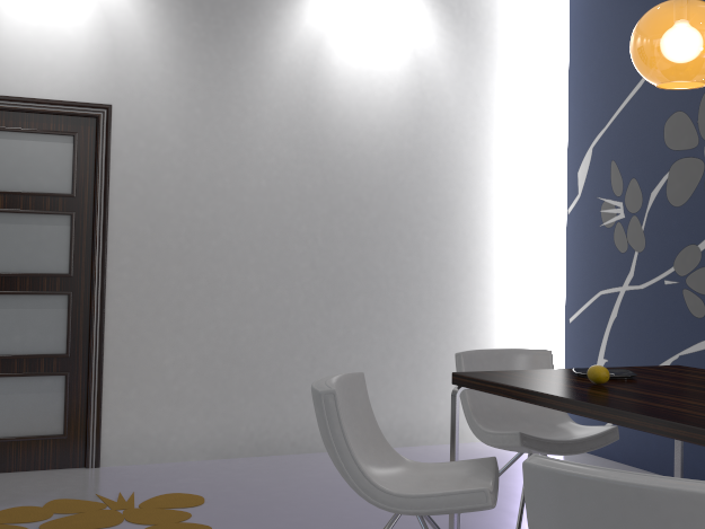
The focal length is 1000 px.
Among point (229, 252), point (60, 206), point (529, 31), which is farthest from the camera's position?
point (529, 31)

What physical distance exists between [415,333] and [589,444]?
2419 millimetres

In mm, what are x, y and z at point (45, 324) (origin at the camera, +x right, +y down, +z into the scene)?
(-1712, 331, 5634)

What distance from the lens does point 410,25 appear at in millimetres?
6497

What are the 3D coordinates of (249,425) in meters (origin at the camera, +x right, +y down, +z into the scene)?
(-0.62, 0.97, 6.10)

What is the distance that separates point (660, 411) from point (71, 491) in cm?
328

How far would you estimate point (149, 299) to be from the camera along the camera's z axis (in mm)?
5832

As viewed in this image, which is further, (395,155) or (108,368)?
(395,155)

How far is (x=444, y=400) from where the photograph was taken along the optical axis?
665 cm

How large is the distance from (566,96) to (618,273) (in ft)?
4.96

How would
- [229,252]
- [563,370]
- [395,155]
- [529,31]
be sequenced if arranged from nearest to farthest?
[563,370] < [229,252] < [395,155] < [529,31]

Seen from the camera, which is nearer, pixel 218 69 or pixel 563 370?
pixel 563 370

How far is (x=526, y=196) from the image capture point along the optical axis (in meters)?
6.89

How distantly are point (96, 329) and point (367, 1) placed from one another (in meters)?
2.66

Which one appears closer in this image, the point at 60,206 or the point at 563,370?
the point at 563,370

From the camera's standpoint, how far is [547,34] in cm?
695

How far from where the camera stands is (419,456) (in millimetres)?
6235

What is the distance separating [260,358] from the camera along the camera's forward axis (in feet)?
20.1

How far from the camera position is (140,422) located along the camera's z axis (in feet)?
19.1

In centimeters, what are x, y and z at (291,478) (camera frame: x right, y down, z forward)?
(-33, 117, 554)

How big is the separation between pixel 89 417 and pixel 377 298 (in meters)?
1.91

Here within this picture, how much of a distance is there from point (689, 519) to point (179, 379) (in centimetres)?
435

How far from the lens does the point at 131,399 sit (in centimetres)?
580
